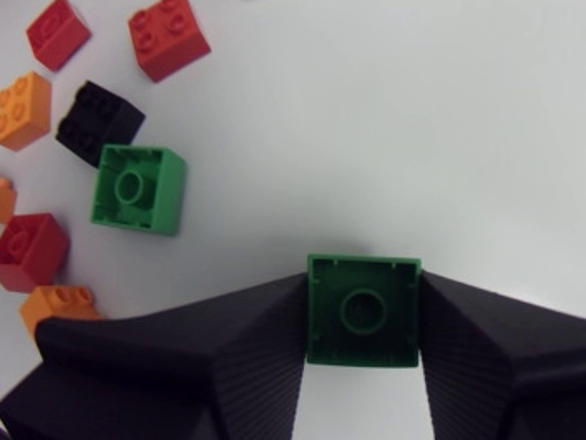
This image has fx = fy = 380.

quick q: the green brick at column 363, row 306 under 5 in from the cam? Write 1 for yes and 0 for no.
1
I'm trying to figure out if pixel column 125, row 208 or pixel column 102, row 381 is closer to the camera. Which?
pixel column 102, row 381
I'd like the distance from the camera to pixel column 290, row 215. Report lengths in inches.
5.8
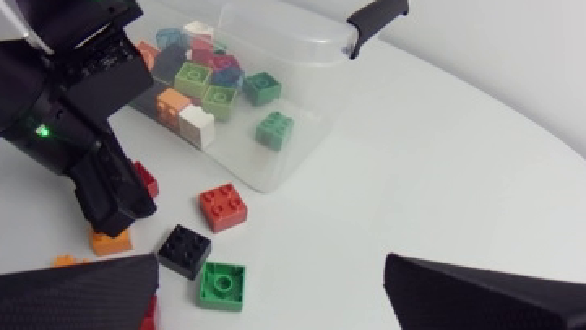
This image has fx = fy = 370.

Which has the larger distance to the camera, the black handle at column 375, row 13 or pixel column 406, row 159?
pixel column 406, row 159
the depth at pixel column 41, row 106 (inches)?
7.3
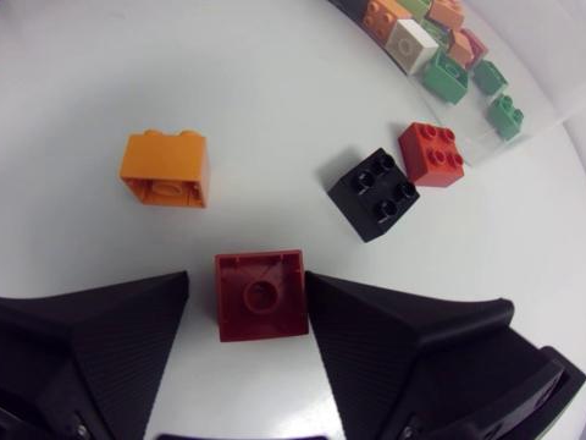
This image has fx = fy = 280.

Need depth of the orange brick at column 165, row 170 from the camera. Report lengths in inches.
3.6
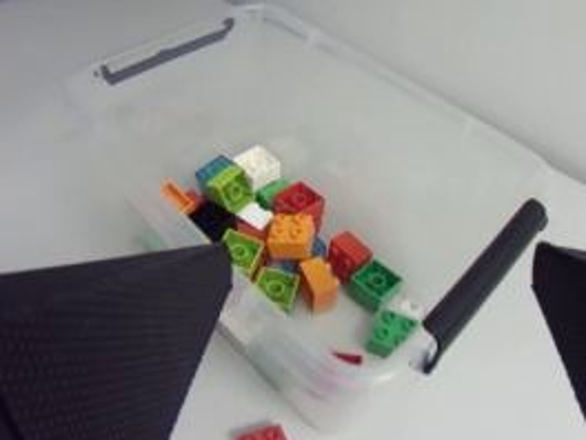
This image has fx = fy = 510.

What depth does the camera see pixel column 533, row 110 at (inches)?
20.6
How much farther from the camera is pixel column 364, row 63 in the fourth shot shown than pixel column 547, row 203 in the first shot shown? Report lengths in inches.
8.1
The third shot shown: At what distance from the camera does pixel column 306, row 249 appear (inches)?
5.0
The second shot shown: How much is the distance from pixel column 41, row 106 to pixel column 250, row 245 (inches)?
7.8
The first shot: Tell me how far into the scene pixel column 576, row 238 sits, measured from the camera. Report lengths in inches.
5.0
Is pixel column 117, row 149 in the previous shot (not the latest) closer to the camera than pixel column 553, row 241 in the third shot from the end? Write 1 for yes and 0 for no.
1
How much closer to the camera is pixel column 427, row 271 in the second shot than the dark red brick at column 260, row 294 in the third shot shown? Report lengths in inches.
0.9
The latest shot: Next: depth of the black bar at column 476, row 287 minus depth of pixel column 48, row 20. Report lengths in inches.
-19.7
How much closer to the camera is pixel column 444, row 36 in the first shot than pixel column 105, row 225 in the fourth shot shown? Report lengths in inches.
12.2
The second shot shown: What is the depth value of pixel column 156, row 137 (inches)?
14.4
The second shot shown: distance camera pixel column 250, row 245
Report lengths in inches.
12.0
